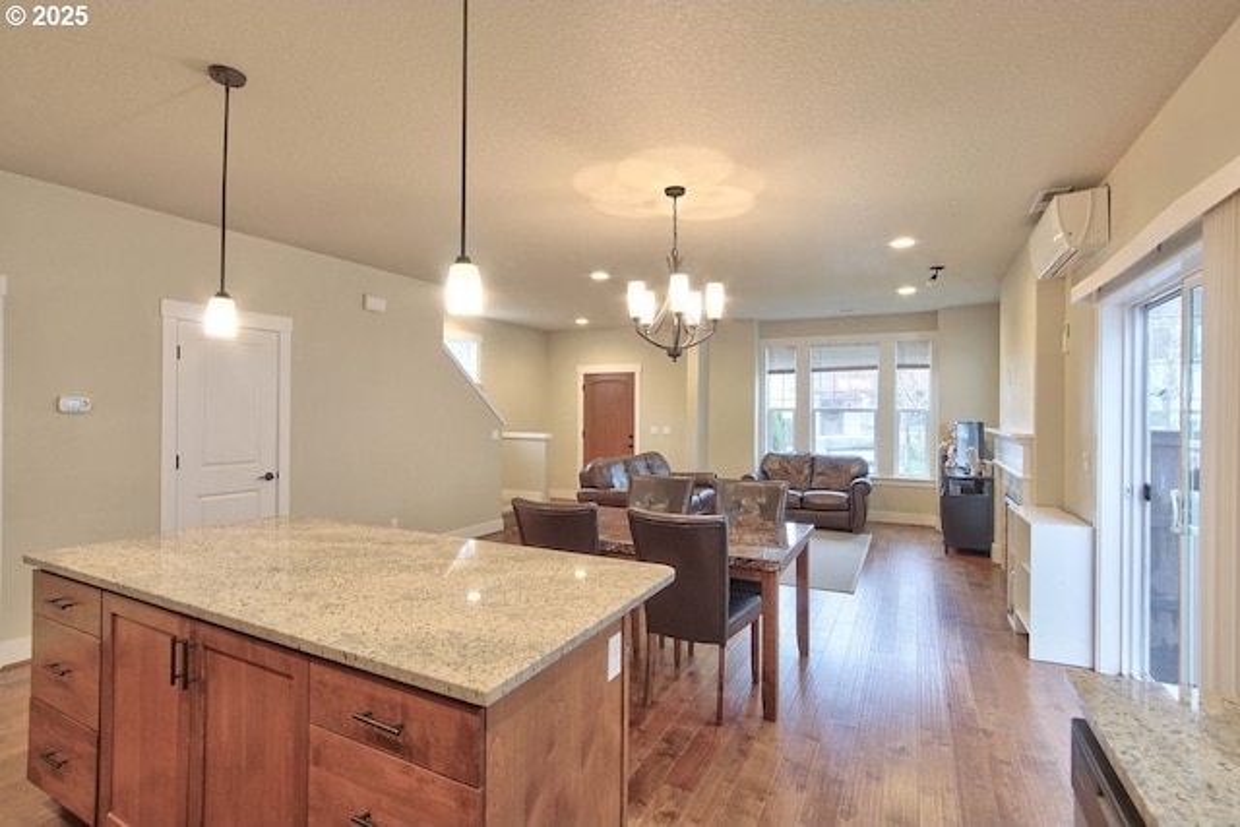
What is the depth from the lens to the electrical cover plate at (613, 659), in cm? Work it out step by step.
Edges: (614, 634), (614, 679)
Physical size parallel to the image plane ≈ 11.3 cm
Apparent size = 679 − 634 = 45 px
Focal length ≈ 620 px
Depth = focal length × physical size ÷ apparent size = 620 × 11.3 ÷ 45 = 155.7 cm
